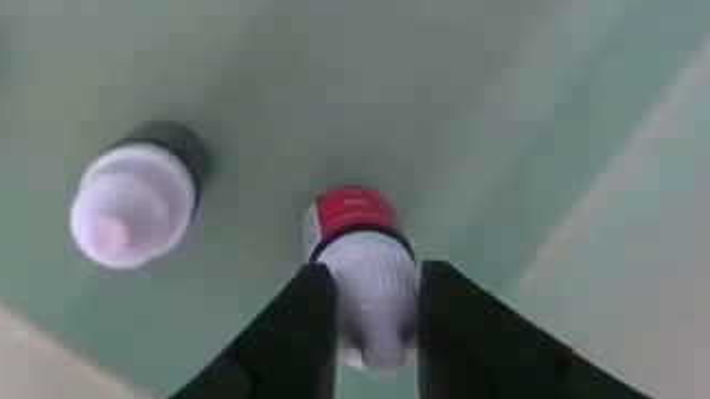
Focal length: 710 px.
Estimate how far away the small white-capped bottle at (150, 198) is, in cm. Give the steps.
Actual size ~ 1.8 cm
Edge pixels: (87, 167), (189, 218)
Apparent size = sqrt((189 - 87)**2 + (218 - 167)**2) = 114 px
Distance from the camera = focal length * actual size / apparent size = 710 * 1.8 / 114 = 11.2 cm
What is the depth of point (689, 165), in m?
0.150
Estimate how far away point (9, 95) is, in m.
0.143
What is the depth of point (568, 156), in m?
0.149
